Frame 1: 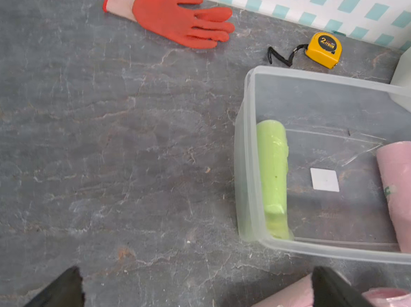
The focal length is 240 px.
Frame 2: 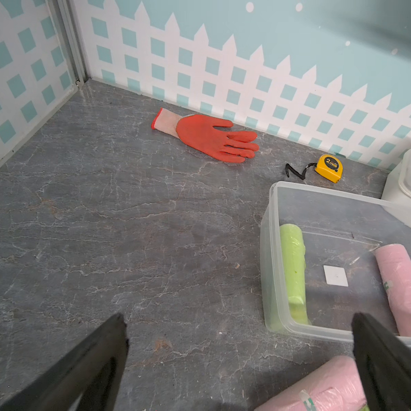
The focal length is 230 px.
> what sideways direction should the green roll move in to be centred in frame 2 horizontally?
left
